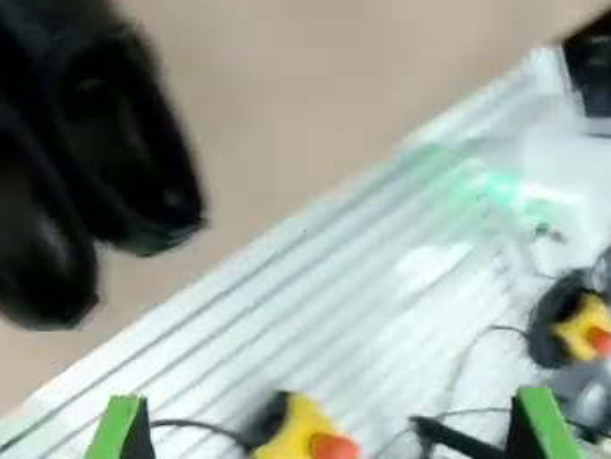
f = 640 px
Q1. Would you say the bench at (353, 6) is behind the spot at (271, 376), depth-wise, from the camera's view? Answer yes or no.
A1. no

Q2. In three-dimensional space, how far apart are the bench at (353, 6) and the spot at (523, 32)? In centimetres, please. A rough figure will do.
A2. 22 cm

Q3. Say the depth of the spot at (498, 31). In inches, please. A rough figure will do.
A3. 23 in

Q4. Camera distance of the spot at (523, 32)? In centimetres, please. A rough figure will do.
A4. 61 cm

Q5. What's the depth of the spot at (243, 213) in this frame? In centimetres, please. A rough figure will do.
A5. 45 cm

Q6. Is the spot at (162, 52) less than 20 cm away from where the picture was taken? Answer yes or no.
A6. no

